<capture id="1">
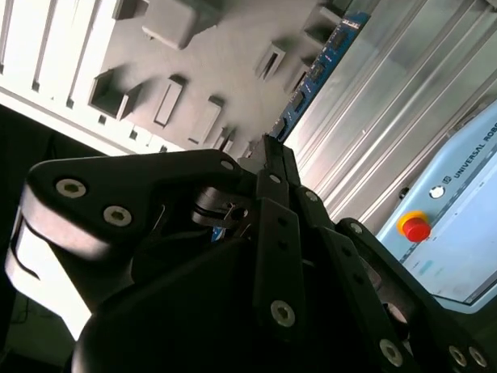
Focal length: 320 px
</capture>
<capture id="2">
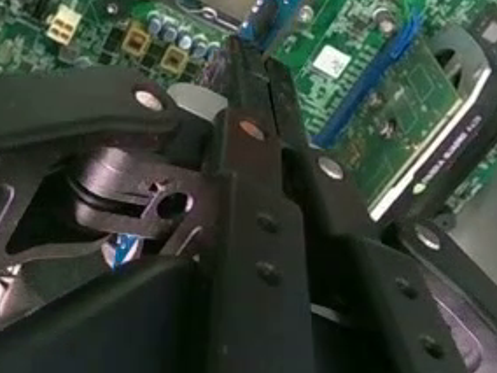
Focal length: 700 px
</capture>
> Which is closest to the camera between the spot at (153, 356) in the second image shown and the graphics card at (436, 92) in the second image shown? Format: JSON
{"result": "spot at (153, 356) in the second image shown"}
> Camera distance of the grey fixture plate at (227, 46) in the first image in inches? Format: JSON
{"result_in": 12.9}
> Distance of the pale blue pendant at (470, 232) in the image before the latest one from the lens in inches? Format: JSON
{"result_in": 16.3}
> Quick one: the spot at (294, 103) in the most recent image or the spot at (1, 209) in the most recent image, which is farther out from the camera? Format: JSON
{"result": "spot at (294, 103) in the most recent image"}
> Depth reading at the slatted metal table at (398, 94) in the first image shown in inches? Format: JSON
{"result_in": 13.9}
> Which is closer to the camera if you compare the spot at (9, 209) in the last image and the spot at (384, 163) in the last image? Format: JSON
{"result": "spot at (9, 209) in the last image"}
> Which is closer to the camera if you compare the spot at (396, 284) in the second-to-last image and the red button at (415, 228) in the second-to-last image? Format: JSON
{"result": "spot at (396, 284) in the second-to-last image"}
